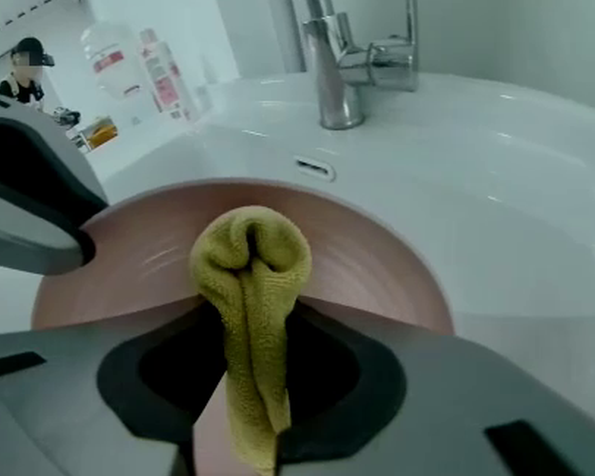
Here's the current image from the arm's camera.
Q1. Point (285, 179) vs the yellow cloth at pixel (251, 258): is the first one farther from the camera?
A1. Yes.

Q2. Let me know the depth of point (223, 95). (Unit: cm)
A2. Close to 37.1cm.

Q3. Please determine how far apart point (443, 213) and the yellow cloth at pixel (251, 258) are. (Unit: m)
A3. It's about 0.136m.

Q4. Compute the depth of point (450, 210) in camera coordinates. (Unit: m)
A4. 0.142m.

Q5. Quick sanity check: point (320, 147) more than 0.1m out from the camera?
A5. Yes.

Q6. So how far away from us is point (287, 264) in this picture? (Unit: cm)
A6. 8.4cm, roughly.

